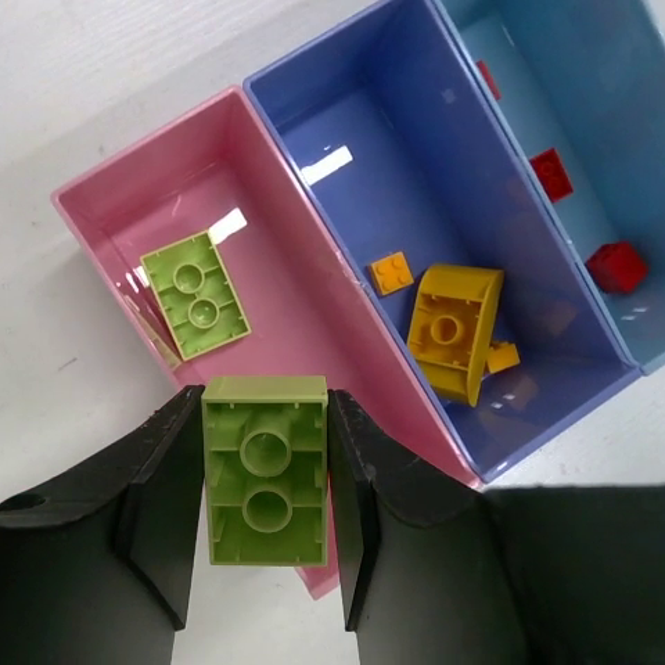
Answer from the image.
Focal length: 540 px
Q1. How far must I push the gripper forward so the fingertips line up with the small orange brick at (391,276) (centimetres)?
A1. 9.9 centimetres.

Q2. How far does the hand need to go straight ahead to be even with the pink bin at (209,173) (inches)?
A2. 5.1 inches.

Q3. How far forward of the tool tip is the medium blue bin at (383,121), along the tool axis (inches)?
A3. 6.2 inches.

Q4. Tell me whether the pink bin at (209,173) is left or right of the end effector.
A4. Left.

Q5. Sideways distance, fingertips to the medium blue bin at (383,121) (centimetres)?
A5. 5.2 centimetres to the right.

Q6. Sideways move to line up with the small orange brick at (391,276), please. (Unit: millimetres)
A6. 55 millimetres to the right.

